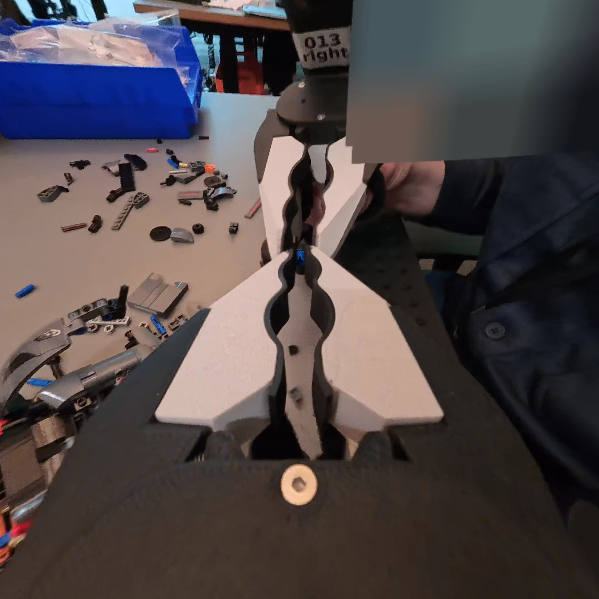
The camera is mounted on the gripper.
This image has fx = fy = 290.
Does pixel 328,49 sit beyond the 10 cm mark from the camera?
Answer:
yes
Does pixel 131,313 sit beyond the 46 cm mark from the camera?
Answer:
no
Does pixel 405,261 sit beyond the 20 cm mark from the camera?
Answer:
yes
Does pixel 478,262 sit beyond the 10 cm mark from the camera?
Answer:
yes
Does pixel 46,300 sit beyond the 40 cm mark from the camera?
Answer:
no
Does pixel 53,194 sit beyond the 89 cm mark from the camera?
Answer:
no
